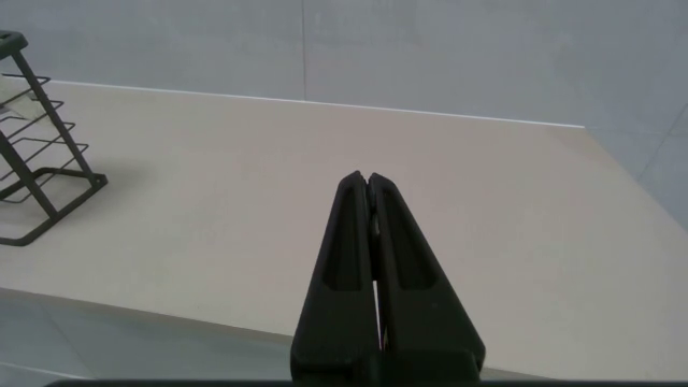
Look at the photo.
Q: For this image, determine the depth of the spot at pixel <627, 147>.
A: Its depth is about 810 millimetres.
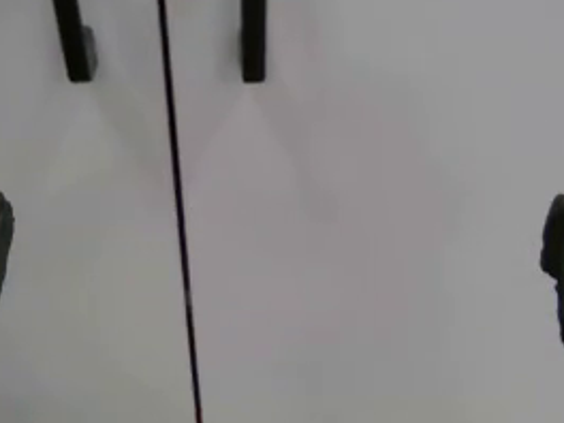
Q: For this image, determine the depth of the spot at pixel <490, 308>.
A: Its depth is about 438 millimetres.
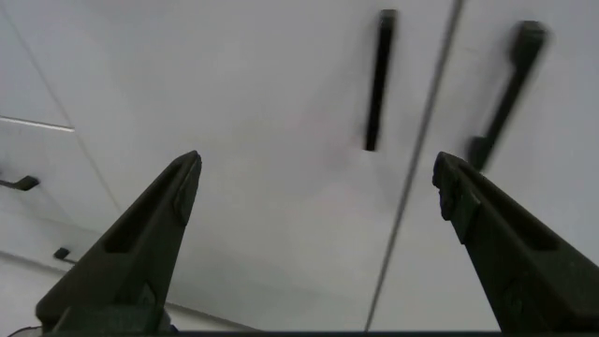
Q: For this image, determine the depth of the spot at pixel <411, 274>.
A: Its depth is about 355 millimetres.
